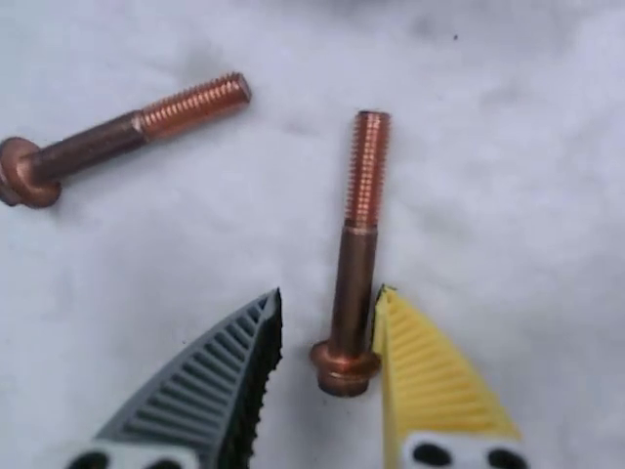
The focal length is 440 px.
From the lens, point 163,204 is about 127 mm away.
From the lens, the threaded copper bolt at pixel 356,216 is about 112 mm away.
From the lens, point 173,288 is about 134 mm away.
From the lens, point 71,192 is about 129 mm away.
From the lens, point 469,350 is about 128 mm away.
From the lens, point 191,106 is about 110 mm away.
